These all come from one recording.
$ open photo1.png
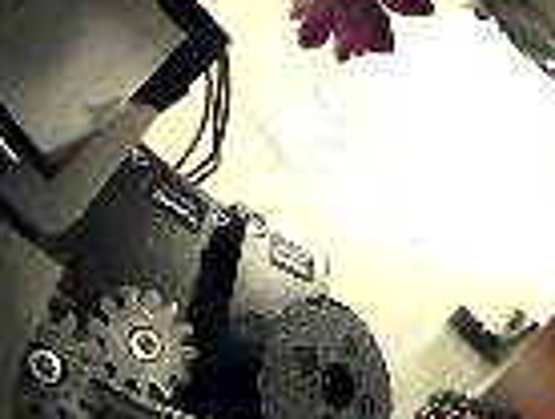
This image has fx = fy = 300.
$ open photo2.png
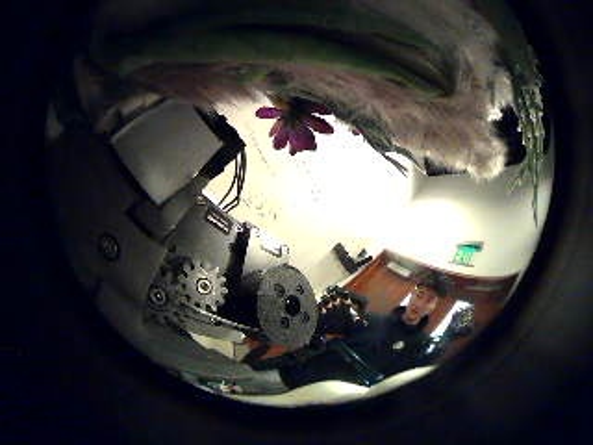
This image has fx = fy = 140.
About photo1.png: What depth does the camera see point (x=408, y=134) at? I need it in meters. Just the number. 1.2
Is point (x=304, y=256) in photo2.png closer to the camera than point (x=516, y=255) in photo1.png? yes
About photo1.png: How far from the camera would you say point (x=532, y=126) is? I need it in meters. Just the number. 1.3
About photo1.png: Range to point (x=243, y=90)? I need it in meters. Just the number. 1.2
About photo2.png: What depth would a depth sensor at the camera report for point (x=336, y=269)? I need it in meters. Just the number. 1.1
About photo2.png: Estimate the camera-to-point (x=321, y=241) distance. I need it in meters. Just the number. 1.1
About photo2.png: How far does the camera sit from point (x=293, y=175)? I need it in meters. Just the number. 1.2
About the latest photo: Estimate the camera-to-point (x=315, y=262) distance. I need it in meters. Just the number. 1.1
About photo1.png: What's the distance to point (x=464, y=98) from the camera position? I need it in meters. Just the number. 1.2
